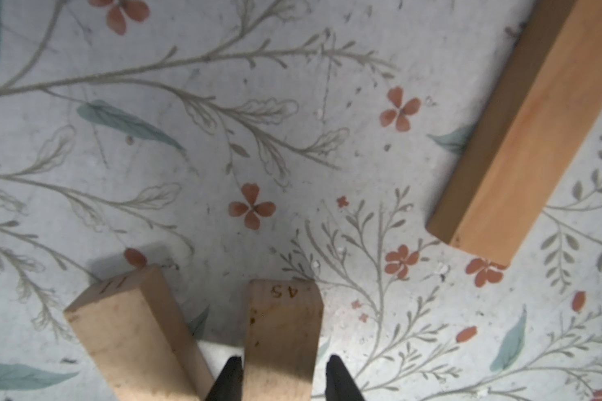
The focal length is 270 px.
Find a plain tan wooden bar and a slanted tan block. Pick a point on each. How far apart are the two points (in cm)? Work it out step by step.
Plain tan wooden bar: at (596, 13), depth ≈ 7.0 cm
Slanted tan block: at (286, 304), depth ≈ 8.0 cm
Offset in the image plane ≈ 10.8 cm
Depth offset = 8.0 - 7.0 = 1.0 cm
Distance = sqrt(offset in the image plane^2 + depth offset^2) = sqrt(10.8^2 + 1.0^2) = 10.8 cm
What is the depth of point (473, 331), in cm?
11.2
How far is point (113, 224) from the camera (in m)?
0.087
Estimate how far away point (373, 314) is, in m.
0.105
